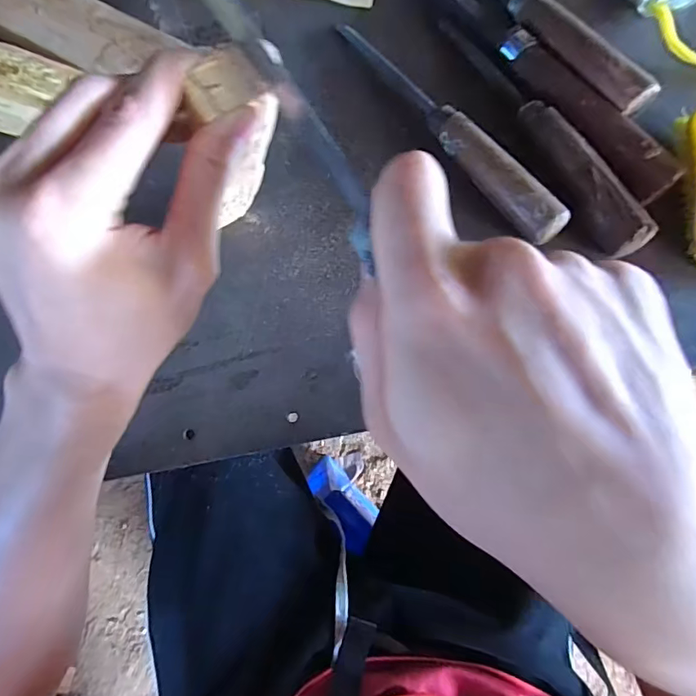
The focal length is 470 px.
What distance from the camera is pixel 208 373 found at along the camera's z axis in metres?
0.321

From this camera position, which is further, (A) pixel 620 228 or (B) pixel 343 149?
(B) pixel 343 149

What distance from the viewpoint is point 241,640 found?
392mm

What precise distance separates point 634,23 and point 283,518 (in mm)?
503

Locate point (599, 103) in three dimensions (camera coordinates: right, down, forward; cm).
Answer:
(17.0, -16.8, 34.8)

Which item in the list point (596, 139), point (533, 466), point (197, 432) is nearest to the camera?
point (533, 466)

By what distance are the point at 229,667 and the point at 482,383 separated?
388 mm

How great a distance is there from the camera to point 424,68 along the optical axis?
1.262 feet

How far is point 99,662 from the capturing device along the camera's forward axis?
892mm

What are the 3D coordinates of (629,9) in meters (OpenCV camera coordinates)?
(0.216, -0.264, 0.399)

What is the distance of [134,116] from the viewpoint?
151 millimetres

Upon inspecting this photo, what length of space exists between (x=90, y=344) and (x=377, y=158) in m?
0.266

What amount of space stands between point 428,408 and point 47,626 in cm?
24.3

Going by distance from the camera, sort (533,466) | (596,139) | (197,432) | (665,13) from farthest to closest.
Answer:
(665,13) > (596,139) > (197,432) > (533,466)

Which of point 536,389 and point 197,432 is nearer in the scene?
point 536,389

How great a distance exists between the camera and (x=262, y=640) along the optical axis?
396mm

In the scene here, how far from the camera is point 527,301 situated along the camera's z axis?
128 millimetres

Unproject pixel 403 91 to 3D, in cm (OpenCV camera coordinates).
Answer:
(4.0, -19.4, 36.9)

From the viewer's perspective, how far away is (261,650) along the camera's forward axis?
392mm

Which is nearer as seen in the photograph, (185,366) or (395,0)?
(185,366)

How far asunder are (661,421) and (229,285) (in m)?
0.273

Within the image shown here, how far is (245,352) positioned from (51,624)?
0.618ft

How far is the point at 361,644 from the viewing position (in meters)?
0.396
